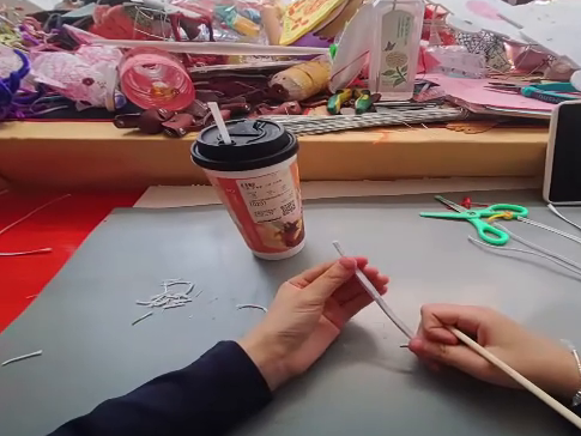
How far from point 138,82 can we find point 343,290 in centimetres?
53.9

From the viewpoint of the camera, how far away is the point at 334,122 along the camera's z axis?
18.72 inches

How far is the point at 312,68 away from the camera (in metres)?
0.561

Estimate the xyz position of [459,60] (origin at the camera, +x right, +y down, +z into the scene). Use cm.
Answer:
(29.2, -36.4, 60.3)

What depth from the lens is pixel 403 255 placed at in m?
0.398

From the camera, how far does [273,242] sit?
39.2 cm

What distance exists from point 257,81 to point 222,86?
0.201 feet

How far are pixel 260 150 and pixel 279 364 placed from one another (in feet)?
0.687

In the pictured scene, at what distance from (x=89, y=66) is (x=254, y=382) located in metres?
0.611

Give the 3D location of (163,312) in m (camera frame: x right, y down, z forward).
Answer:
(-0.115, 0.116, 0.387)

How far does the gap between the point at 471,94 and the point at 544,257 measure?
1.137 feet

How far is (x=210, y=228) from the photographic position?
1.682 ft

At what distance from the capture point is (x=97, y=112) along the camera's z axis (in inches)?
24.85

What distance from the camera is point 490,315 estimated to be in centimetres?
25.3

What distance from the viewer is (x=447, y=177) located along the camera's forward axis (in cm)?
51.9

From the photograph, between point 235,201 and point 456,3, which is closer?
point 235,201

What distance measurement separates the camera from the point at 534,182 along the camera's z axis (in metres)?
0.499

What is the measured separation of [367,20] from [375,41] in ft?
0.126

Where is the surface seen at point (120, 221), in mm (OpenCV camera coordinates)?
(-216, 4, 543)
